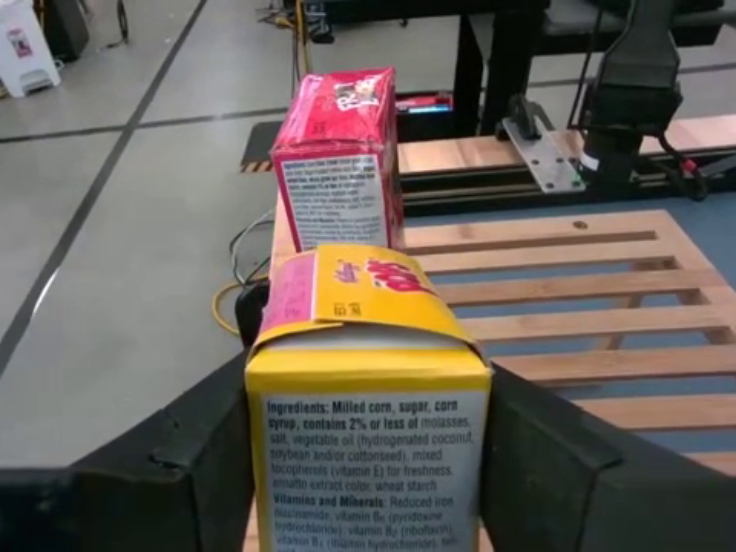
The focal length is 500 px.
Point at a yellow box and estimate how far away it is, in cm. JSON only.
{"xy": [365, 402], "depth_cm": 7.9}
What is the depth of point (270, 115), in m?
2.801
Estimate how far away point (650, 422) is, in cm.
21.5
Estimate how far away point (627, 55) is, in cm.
49.2
